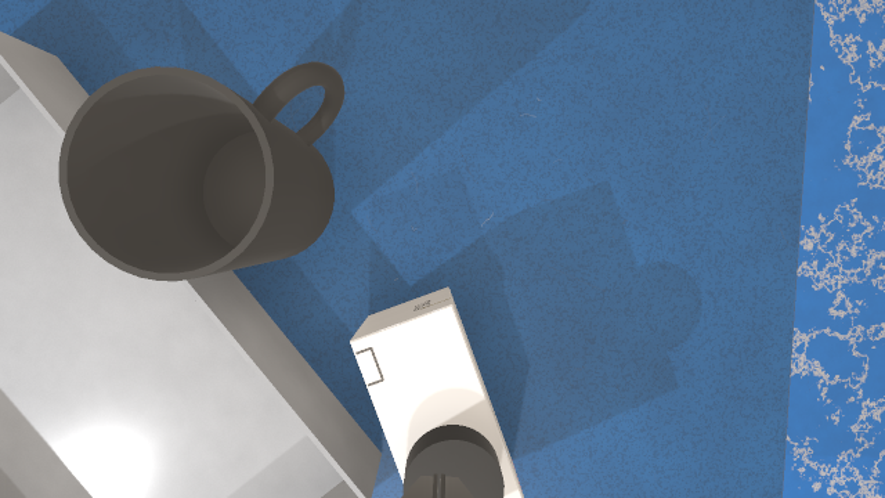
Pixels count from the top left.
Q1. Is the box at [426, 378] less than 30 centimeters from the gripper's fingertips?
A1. Yes

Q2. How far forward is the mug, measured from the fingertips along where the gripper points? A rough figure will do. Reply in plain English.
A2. The along-axis distance from the fingertips to the mug works out to 18 centimeters.

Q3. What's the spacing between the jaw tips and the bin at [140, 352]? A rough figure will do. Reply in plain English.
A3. Measured from the fingertips, the bin is 27 centimeters away.

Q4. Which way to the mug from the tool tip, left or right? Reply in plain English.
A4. To reach the mug, the hand has to go left.

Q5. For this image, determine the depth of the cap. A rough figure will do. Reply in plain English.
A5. The distance from the camera to the cap is 22 centimeters.

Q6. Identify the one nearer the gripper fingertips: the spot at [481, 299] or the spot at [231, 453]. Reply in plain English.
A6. Between the spot at [481, 299] and the spot at [231, 453], the end effector is closest to the spot at [481, 299].

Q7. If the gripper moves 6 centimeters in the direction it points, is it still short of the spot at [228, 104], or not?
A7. Yes

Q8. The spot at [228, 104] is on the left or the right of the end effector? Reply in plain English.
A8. With respect to the fingers, the spot at [228, 104] is located on the left.

